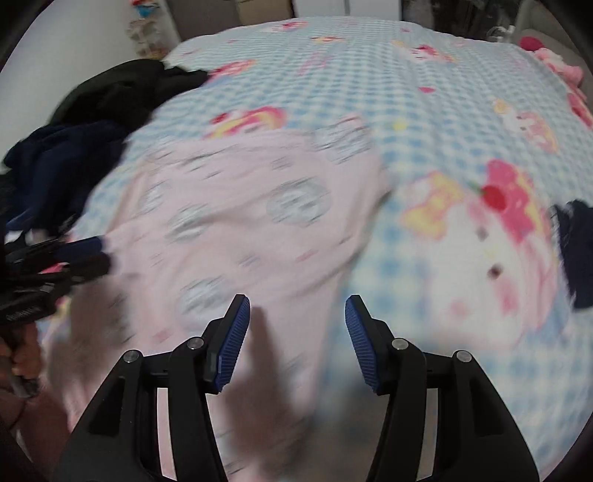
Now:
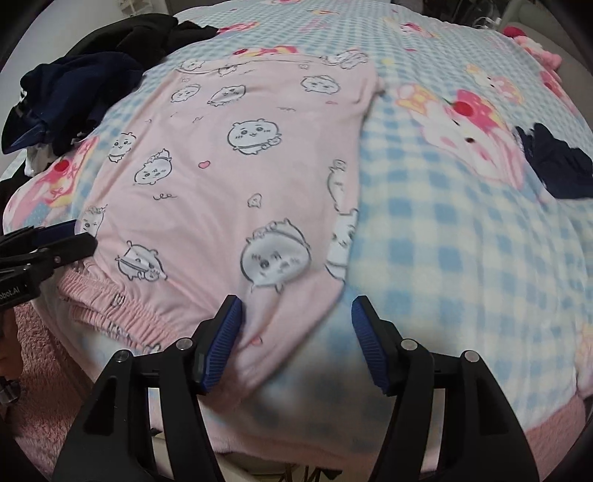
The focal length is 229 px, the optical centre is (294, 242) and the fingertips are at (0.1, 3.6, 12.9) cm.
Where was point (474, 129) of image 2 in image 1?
[504, 242]
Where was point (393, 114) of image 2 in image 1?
[396, 242]
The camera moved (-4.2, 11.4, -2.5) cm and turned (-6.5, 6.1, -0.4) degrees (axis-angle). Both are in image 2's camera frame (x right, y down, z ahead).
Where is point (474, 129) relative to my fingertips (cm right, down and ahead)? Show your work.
In image 1: (504, 242)
Lens distortion: too large to triangulate
Estimated depth ≈ 17.5 cm
Right of the camera ≈ 20.7 cm
Down from the camera ≈ -12.9 cm
Offset = (right, down, depth) - fingertips = (20.7, -12.9, 17.5) - (0.1, 3.6, 12.9) = (20.6, -16.5, 4.6) cm
Between the fingers? no
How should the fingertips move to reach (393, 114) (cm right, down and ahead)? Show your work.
In image 1: (396, 242)
Lens distortion: too large to triangulate
Estimated depth ≈ 18.1 cm
Right of the camera ≈ 9.6 cm
Down from the camera ≈ -12.4 cm
Offset = (right, down, depth) - fingertips = (9.6, -12.4, 18.1) - (0.1, 3.6, 12.9) = (9.5, -16.0, 5.2) cm
Between the fingers? no
